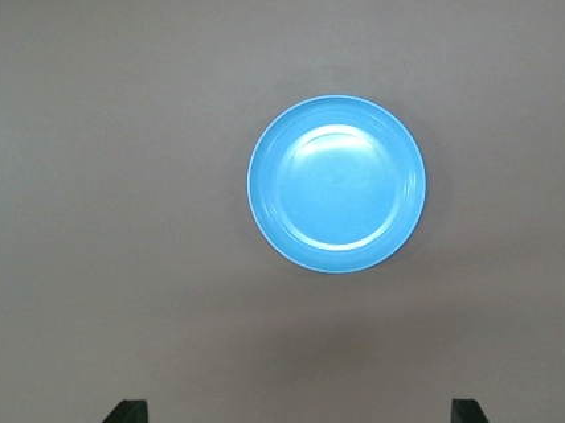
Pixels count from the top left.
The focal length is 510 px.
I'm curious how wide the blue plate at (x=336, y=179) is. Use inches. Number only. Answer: 7.7
